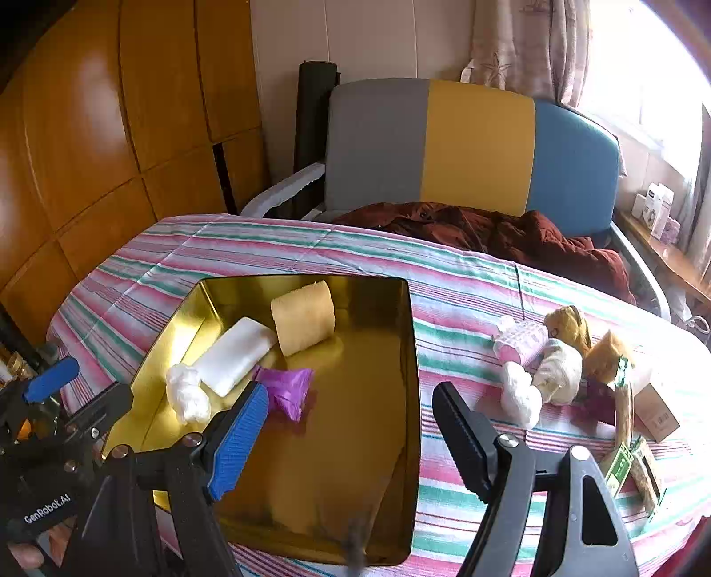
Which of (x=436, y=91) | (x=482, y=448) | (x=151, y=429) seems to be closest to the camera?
(x=482, y=448)

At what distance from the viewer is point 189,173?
82.7 cm

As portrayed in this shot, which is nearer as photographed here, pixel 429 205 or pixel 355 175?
pixel 429 205

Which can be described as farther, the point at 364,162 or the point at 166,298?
the point at 364,162

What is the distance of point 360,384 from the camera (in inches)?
10.17

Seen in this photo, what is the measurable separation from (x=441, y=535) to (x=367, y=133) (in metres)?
0.991

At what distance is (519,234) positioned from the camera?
0.617 meters

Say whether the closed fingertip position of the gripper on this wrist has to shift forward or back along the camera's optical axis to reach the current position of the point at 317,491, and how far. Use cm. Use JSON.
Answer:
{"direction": "forward", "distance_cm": 5.5}

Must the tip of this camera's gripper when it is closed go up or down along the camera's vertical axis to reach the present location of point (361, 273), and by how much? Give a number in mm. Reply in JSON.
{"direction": "up", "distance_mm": 91}

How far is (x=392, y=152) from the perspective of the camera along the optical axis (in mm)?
785

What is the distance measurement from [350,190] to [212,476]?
0.984 meters

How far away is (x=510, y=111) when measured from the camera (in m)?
0.556

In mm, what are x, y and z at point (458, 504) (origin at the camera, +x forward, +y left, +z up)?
(171, -87, -160)

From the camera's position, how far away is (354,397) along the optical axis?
0.815 feet

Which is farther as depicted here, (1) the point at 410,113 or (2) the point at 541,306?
(1) the point at 410,113

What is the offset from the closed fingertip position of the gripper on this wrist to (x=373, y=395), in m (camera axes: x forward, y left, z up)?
(0.121, -0.019, -0.043)

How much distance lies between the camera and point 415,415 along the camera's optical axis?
19.0 cm

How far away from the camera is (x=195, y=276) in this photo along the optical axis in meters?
0.406

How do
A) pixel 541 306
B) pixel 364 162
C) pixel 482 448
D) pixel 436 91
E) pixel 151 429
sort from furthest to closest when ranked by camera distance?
pixel 364 162 → pixel 436 91 → pixel 541 306 → pixel 151 429 → pixel 482 448

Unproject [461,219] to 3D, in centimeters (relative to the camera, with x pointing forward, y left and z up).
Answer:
(61.0, -26.9, 22.8)

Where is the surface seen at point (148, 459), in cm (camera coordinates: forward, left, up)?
(6.2, 6.8, -4.9)

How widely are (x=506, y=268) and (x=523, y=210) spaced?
511 millimetres

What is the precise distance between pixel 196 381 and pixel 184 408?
0.111 ft

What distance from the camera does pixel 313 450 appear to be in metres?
0.211

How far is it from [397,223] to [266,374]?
501mm

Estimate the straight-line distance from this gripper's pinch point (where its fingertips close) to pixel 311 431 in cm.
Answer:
12.3

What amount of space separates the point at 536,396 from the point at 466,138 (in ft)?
2.595
